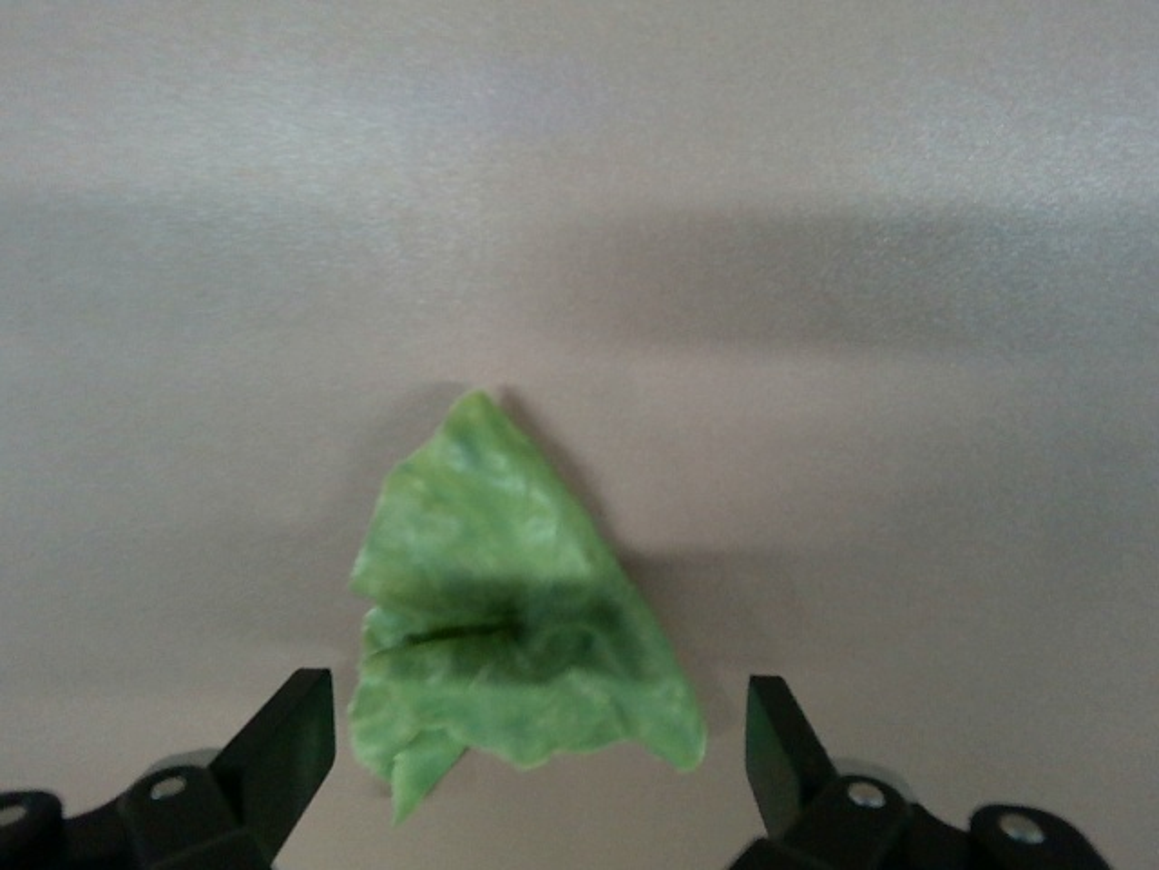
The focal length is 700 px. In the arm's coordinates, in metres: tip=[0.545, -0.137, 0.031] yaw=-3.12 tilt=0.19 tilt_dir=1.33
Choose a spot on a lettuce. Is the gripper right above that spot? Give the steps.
Lettuce: pixel (507, 626)
Going straight down, the gripper lands at: (549, 662)
Gap right in the image ≈ -0.011 m
Gap up in the image ≈ 0.009 m
Image right, in the arm's axes = (cos(yaw), sin(yaw)) = (cos(-3.12), sin(-3.12)) = (-1.000, -0.022)
Image up, in the arm's axes = (-sin(yaw), cos(yaw)) = (0.022, -1.000)
Move = gap right × image right + gap up × image up = -0.011 × (-1.000, -0.022) + 0.009 × (0.022, -1.000) = (0.011, -0.009) m
Target = tip + move = (0.545, -0.137) + (0.011, -0.009) = (0.556, -0.146) m
Length of the move = √(0.011² + (-0.009)²) = 0.014 m
Lined up (within 0.02 m)? 0.014 < 0.02, so yes
